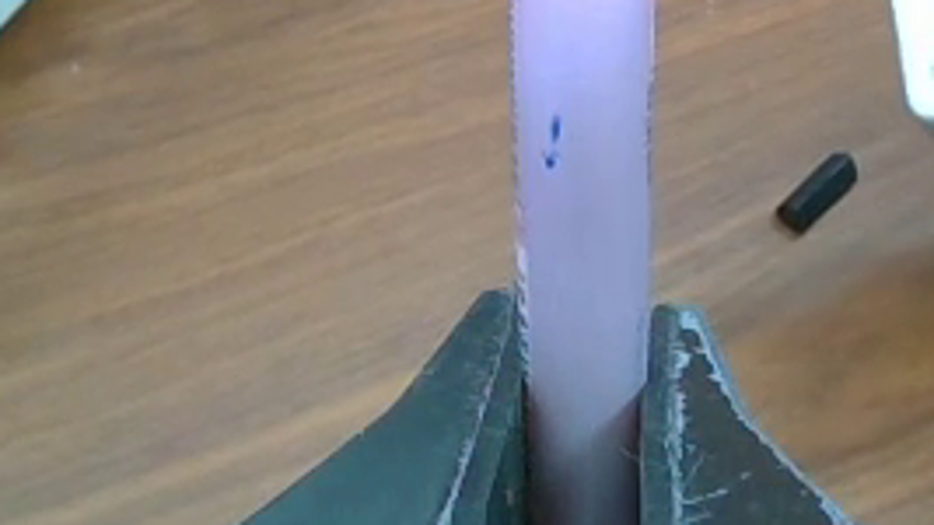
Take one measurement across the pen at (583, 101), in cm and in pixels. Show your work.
Physical size ≈ 1.1 cm
Edge pixels: (512, 101), (652, 101)
Apparent size = 652 - 512 = 140 px
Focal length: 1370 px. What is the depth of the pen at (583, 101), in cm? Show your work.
Depth = focal length · physical size / apparent size = 1370 · 1.1 / 140 = 10.8 cm
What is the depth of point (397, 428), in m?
0.103
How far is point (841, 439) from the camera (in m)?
0.419
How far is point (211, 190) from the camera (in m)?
0.426
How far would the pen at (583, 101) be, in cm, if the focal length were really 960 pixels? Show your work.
Depth = focal length · physical size / apparent size = 960 · 1.1 / 140 = 7.5 cm
